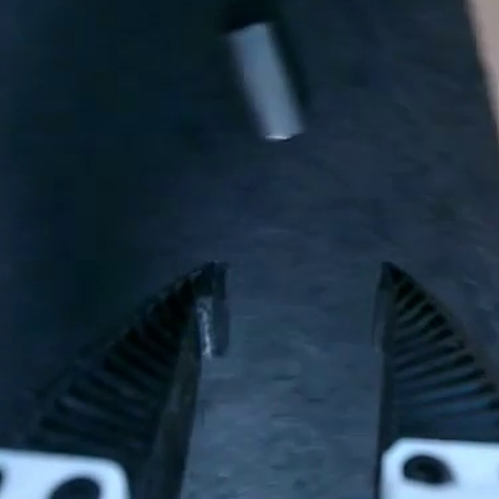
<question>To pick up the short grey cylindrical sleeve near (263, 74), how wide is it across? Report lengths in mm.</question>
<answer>about 15 millimetres</answer>
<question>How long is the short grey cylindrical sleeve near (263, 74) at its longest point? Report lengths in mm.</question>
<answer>about 38 millimetres</answer>
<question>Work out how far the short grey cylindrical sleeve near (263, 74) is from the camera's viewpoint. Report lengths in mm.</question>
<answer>about 190 millimetres</answer>
